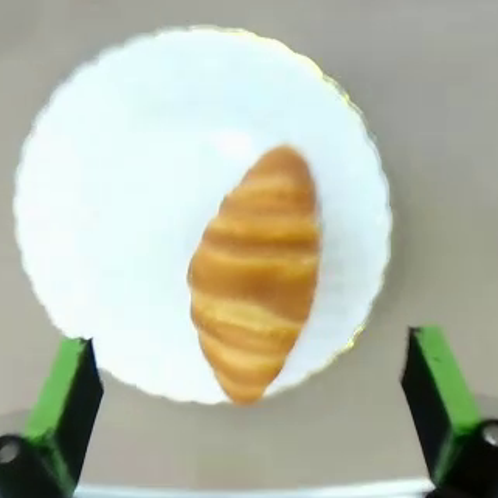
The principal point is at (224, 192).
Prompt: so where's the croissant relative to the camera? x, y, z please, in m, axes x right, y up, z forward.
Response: (0.017, -0.039, 0.275)

